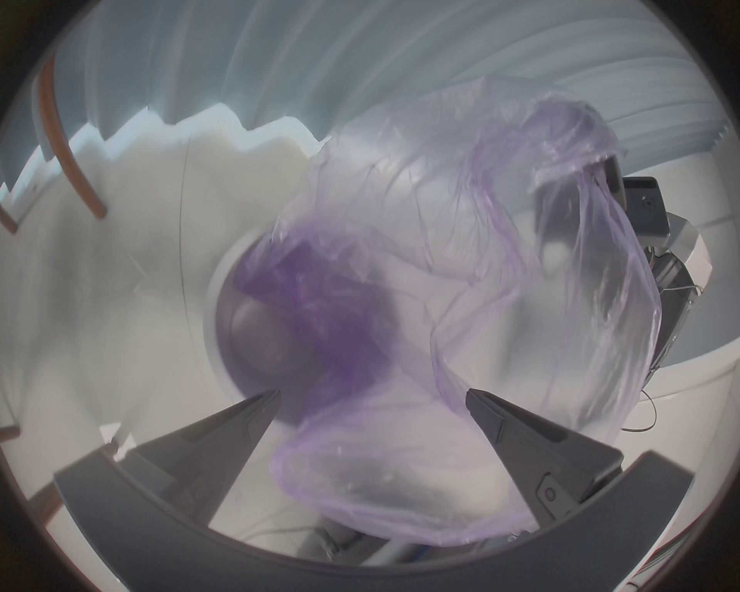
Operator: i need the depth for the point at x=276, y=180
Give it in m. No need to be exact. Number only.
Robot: 0.43
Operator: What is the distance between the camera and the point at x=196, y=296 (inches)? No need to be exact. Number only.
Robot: 12
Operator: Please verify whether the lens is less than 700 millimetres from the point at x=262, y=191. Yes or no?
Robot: Yes.
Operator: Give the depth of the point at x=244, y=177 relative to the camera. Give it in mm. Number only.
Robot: 375
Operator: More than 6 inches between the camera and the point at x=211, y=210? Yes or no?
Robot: Yes.
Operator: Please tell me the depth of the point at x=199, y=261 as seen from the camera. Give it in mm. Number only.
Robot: 306
